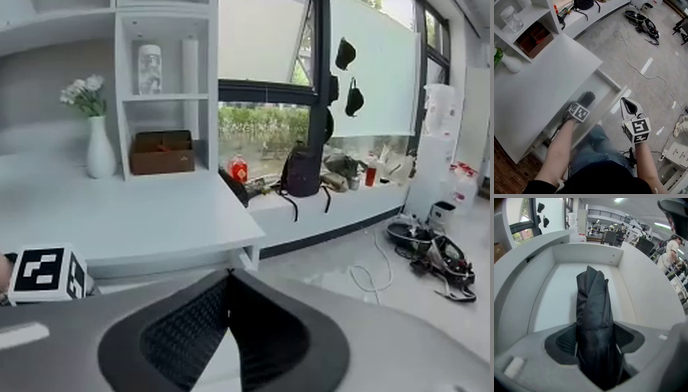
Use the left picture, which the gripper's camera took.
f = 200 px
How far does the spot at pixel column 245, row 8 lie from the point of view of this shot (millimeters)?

The spot at pixel column 245, row 8 sits about 989 mm away.

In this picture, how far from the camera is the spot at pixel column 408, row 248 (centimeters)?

Around 128.1 cm.

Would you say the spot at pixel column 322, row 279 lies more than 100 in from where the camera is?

Nope.

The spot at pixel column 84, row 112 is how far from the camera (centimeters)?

It's about 47.7 cm away.

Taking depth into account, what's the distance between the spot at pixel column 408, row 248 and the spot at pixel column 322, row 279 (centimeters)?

Looks like 72.8 cm.

